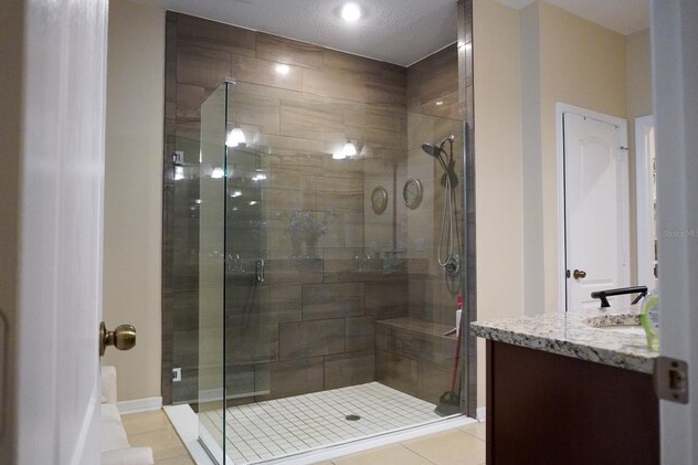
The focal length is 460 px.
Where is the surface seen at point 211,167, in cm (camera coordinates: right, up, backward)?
(-87, 41, -288)

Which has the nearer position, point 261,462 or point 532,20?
point 261,462

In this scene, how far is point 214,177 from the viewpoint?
2.83m

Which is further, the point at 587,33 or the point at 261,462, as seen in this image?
the point at 587,33

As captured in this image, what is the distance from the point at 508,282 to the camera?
11.2 feet

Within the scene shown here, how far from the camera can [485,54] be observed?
10.9 ft

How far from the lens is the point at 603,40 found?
3867 mm

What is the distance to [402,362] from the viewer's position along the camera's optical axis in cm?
376

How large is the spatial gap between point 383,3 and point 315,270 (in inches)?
82.4

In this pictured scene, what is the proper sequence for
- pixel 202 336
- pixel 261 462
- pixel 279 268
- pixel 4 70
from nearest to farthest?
1. pixel 4 70
2. pixel 261 462
3. pixel 202 336
4. pixel 279 268

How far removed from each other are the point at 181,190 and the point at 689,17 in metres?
3.21

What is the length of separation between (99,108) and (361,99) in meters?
3.64

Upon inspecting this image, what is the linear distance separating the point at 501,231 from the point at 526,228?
239mm

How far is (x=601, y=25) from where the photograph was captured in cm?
383

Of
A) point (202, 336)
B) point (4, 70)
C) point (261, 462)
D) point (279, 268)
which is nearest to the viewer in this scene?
point (4, 70)

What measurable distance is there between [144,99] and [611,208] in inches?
149

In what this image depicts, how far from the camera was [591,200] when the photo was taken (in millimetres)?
3686

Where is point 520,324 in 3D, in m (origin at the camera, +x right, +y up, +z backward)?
(0.51, -0.27, -1.35)

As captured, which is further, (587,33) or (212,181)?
(587,33)

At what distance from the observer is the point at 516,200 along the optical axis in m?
3.47

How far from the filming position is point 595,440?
105 cm

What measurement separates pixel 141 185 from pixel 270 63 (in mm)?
1447

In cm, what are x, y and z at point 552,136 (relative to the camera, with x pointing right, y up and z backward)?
(153, 72, -343)
